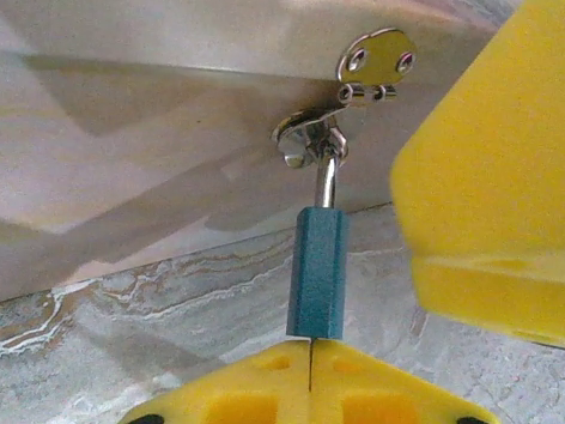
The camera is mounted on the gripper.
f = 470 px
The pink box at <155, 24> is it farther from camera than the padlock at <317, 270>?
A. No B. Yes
A

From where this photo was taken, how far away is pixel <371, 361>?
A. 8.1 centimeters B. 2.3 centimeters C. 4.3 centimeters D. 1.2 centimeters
A

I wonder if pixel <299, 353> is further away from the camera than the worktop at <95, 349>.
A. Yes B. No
B

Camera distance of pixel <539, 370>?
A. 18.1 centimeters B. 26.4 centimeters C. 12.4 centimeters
A

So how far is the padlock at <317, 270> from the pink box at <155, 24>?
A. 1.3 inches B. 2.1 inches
B

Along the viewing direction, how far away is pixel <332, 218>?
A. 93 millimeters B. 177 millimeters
A

